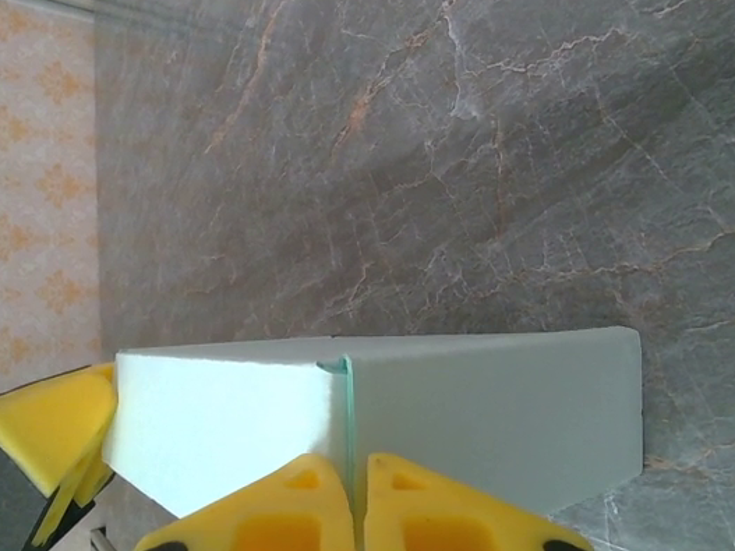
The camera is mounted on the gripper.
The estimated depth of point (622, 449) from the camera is 15 cm.
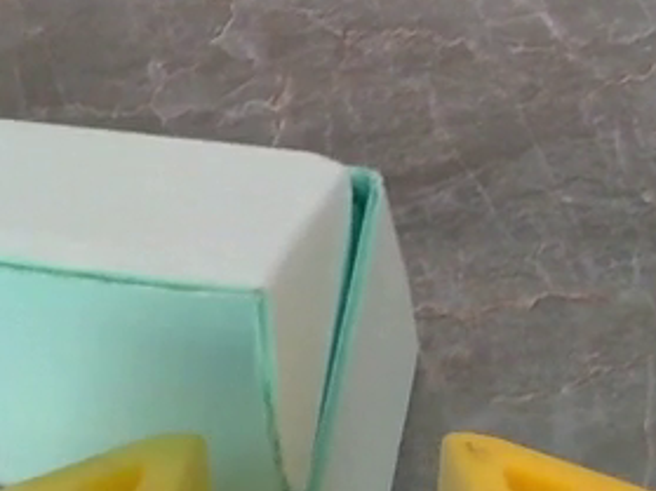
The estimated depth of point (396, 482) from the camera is 20 cm.
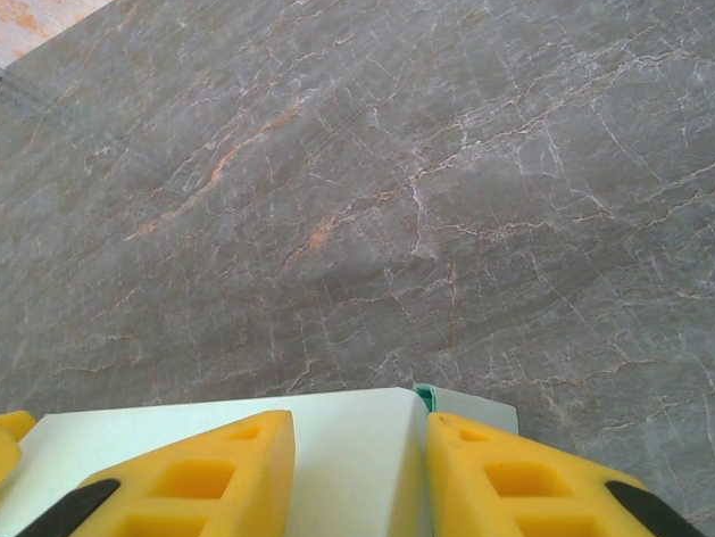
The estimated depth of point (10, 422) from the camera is 17 cm.
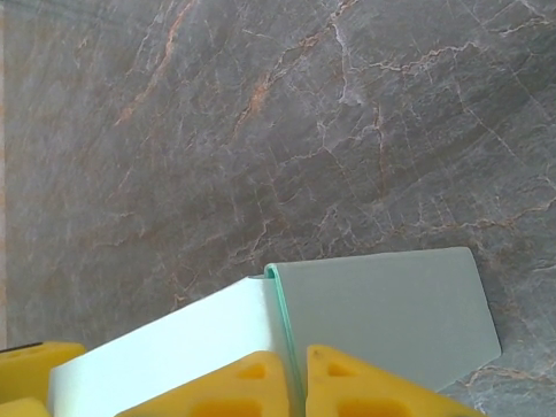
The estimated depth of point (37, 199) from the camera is 54 cm.
